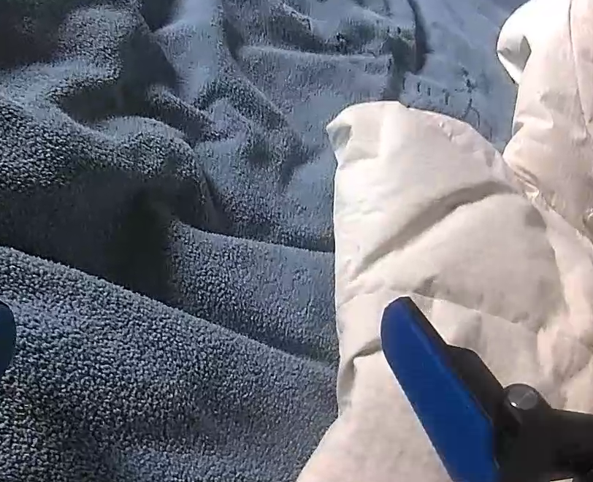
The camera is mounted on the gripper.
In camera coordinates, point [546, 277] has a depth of 210 mm.
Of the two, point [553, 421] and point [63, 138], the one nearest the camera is point [553, 421].
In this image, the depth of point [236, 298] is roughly 208 mm.
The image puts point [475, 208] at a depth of 228 mm.
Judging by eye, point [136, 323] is 156 mm from the camera.
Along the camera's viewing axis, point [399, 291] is 193 mm out.
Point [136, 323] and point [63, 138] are 81 mm apart.
